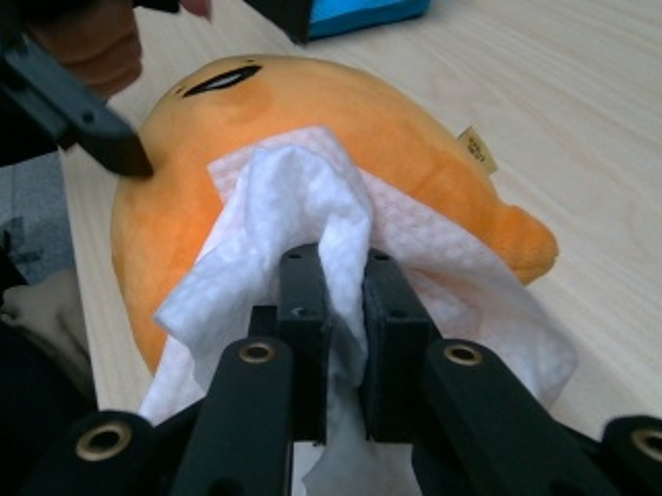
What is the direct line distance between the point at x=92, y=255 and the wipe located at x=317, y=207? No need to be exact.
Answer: 20 cm or so.
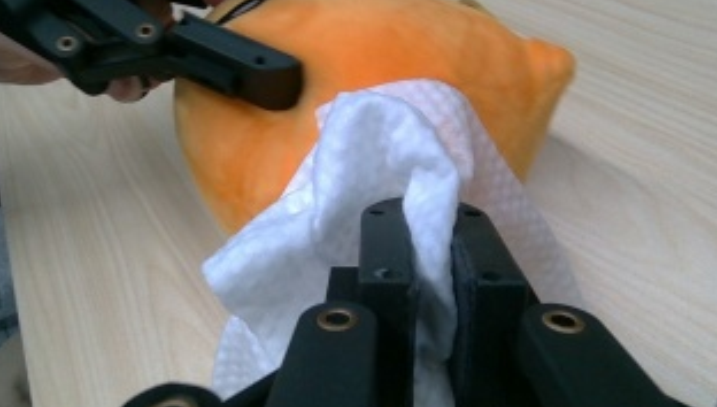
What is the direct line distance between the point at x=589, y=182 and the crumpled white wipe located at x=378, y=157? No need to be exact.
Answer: 15 cm or so.
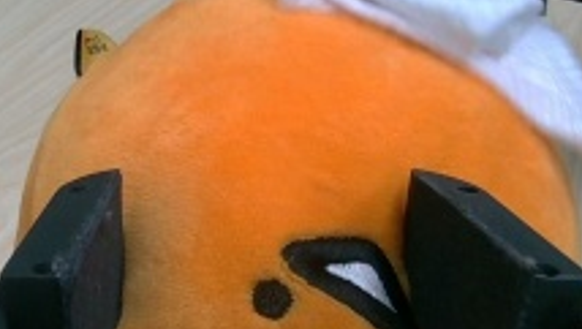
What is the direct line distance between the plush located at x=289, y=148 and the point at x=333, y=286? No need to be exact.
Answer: 2 cm or so.
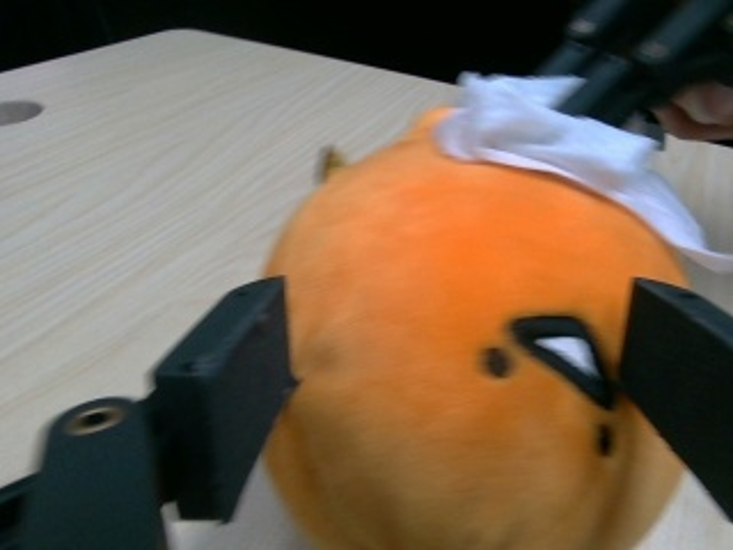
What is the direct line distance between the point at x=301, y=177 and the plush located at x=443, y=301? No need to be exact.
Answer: 24 cm or so.
